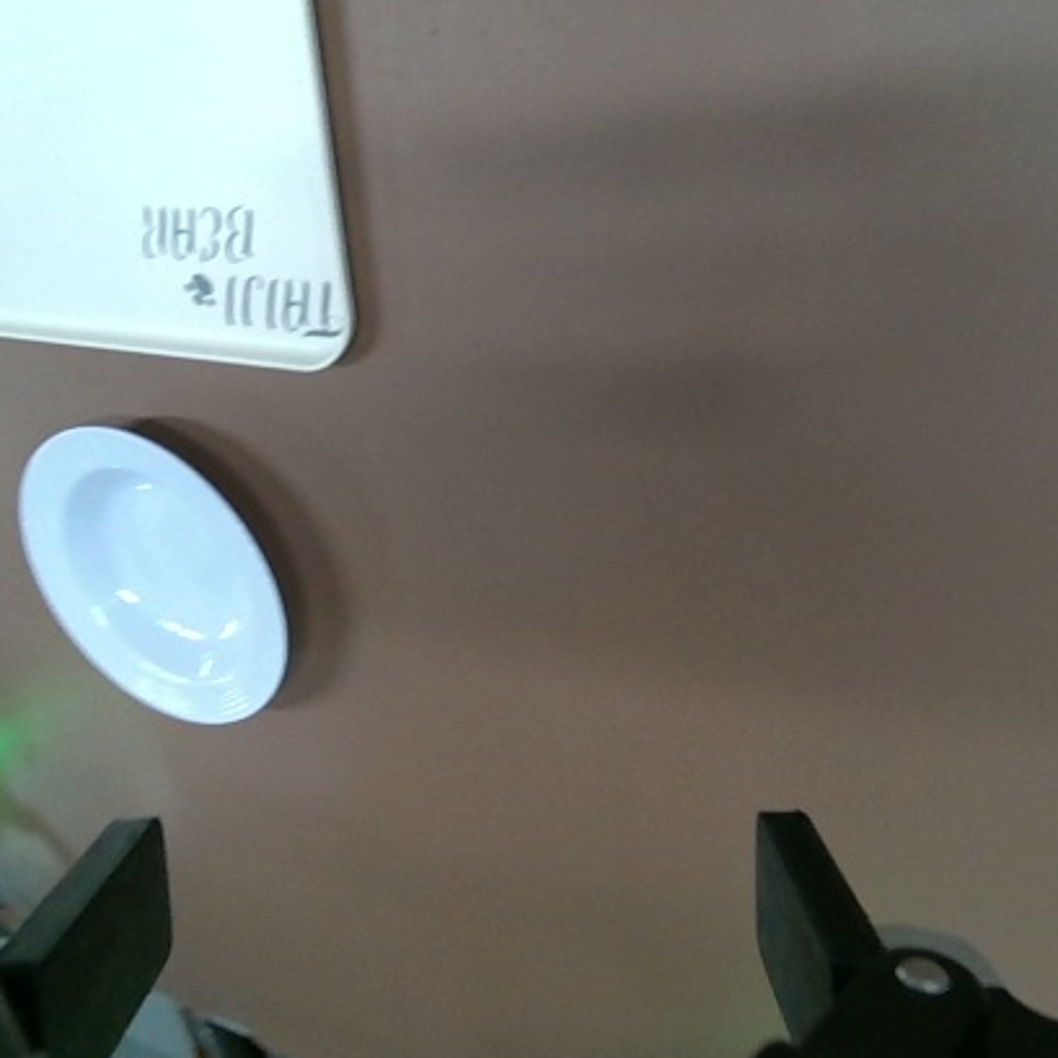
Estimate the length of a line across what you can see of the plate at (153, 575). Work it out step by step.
Real size ≈ 22.0 cm
Edges: (33, 455), (273, 694)
Size in pixels = √((273 - 33)² + (694 - 455)²) = 339 px
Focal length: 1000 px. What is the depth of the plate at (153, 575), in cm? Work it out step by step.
Distance = focal length × real size / size in pixels = 1000 × 22.0 / 339 = 64.9 cm
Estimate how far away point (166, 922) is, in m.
0.150
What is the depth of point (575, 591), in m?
0.537
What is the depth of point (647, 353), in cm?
46.2
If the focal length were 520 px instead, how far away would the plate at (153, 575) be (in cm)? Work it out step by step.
Distance = focal length × real size / size in pixels = 520 × 22.0 / 339 = 33.7 cm
